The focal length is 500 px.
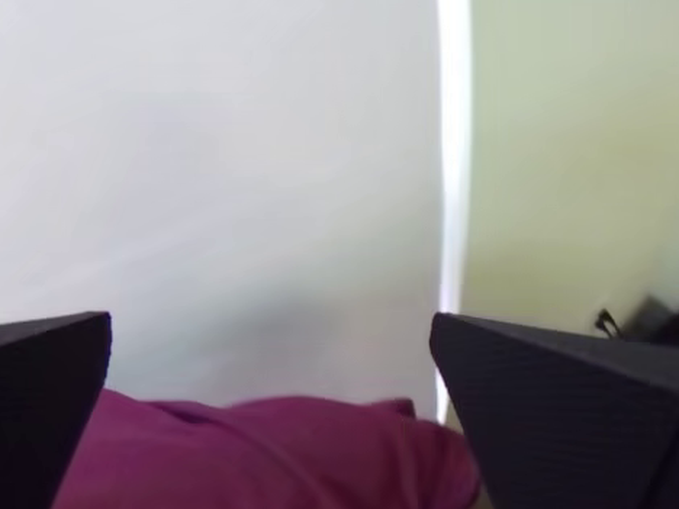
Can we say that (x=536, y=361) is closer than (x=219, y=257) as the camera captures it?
Yes

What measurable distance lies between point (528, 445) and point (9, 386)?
0.082 metres

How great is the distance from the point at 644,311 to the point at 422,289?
1.156m

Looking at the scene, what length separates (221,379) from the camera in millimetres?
573

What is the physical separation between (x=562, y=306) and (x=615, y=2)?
59.3 centimetres

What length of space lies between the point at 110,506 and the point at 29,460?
0.827 feet

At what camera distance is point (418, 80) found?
19.15 inches

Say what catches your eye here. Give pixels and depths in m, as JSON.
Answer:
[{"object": "dark red shirt", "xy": [264, 496], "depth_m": 0.268}]

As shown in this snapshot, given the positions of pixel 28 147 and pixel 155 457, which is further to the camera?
pixel 28 147

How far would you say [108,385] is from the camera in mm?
498

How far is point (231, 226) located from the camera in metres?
0.470

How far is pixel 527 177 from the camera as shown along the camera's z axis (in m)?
0.636

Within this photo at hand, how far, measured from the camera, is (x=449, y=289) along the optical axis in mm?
693

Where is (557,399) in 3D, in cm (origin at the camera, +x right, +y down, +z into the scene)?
(3.3, 2.2, 6.7)

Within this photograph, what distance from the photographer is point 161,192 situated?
41.4 centimetres

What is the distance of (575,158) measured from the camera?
684 millimetres

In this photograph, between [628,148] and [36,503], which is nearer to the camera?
[36,503]

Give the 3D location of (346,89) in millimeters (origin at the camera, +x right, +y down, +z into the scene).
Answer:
(8, -154, 449)
